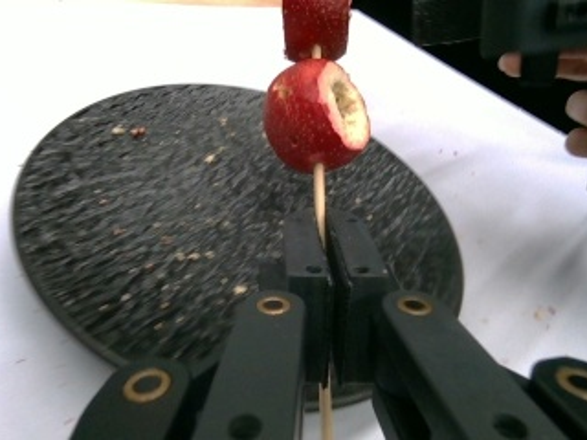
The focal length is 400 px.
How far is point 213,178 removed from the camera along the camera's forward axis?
0.698ft

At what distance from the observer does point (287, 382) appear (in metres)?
0.054

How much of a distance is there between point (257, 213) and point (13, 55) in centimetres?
21.0

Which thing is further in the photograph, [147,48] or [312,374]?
[147,48]

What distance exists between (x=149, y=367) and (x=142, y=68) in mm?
286

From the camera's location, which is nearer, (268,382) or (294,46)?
(268,382)

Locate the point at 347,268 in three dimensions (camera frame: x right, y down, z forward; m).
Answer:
(0.011, 0.010, 0.079)

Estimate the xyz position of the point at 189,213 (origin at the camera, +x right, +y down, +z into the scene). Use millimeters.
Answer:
(-50, -3, 189)

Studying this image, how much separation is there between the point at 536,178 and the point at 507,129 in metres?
0.084

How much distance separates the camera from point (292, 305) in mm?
72

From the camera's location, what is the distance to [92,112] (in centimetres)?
20.4

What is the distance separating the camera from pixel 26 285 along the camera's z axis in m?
0.151

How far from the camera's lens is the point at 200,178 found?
209 mm

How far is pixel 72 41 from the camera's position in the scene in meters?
0.295

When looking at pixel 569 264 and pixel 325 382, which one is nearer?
pixel 325 382

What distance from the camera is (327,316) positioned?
0.081 meters

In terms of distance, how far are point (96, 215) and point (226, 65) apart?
21.7cm

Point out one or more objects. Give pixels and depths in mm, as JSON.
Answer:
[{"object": "thin wooden skewer", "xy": [318, 195], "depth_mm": 106}, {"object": "plate", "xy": [166, 211], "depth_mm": 185}]
